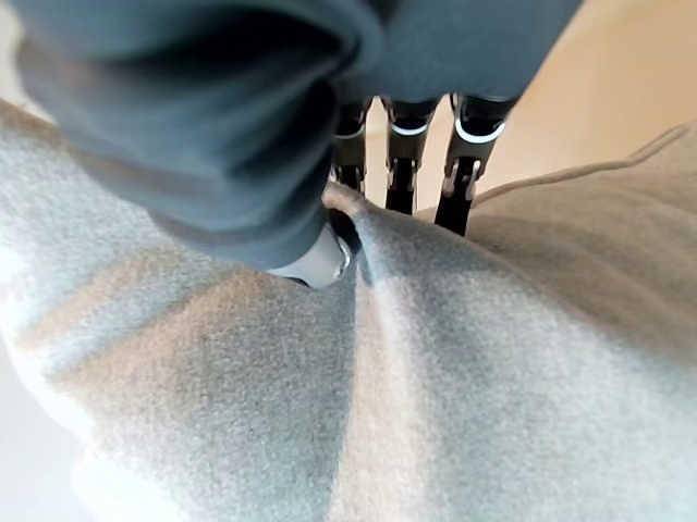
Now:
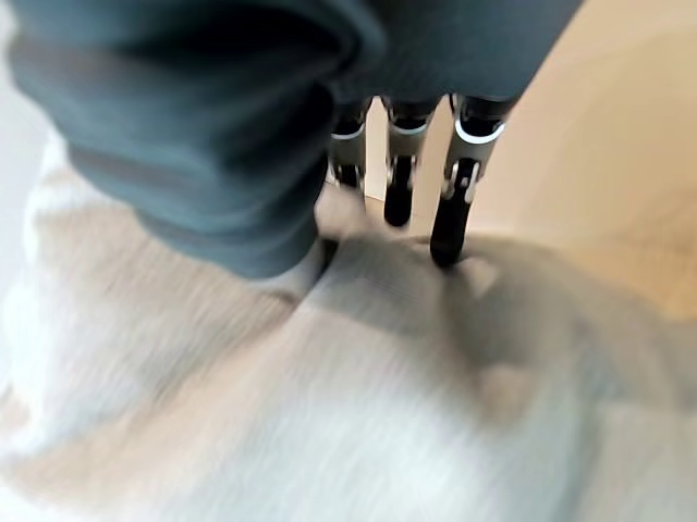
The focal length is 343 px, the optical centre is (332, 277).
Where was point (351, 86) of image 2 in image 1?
on the gripper
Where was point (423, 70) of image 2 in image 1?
on the gripper
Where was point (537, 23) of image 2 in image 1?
on the gripper
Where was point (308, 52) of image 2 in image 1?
on the gripper
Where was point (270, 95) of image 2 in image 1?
on the gripper
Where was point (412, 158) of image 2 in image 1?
on the gripper
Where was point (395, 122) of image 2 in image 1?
on the gripper
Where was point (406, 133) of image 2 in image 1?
on the gripper
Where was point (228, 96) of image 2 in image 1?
on the gripper
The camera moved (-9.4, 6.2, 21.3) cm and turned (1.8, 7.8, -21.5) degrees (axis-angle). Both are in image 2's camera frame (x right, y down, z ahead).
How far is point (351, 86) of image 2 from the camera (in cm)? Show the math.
In image 1: it moves with the camera, so can't triangulate
Depth by eye: about 7.2 cm
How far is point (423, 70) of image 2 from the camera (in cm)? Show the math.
In image 1: it moves with the camera, so can't triangulate
Depth by eye: about 6.8 cm
